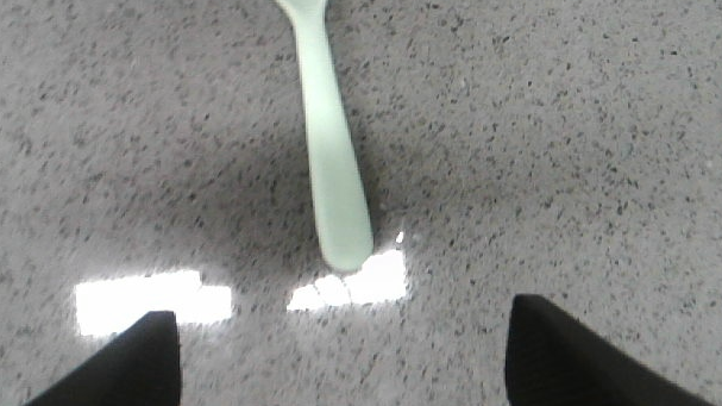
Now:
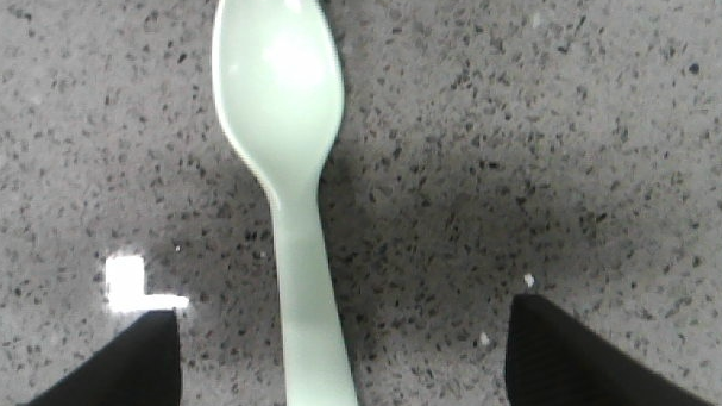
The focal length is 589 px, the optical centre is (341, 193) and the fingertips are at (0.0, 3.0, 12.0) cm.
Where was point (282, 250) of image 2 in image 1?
[304, 57]
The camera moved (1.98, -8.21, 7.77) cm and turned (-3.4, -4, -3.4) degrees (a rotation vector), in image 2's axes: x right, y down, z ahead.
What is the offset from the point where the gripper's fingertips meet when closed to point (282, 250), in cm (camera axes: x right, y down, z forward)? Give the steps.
Match in image 1: (304, 57)
Lens distortion: small
With the camera's turn undone = (304, 57) rotated by (3.4, 4, 3.4) degrees = (354, 19)
Shift in y = 19 − 250 = -231 px
Pixels from centre = 19 − 193 = -174 px
Depth = (focal length × move down − pixels from centre × move ahead) ÷ shift = (589 × (-8.21) − (-174) × 7.77) ÷ (-231) = (-4835.69 − (-1351.98)) ÷ (-231) = -3483.71 ÷ (-231) = 15.1 cm
Right of the camera = (x − centre x) × depth ÷ focal length = (282 − 341) × 15.1 ÷ 589 = -1.5 cm
Down from the camera = (y − centre y) × depth ÷ focal length = (250 − 193) × 15.1 ÷ 589 = 1.5 cm
From the fingertips = (right, down, depth) − fingertips = (-1.5, 1.5, 15.1) − (0.0, 3.0, 12.0) = (-1.5, -1.5, 3.1) cm
Would the fingertips close on that exact spot? no
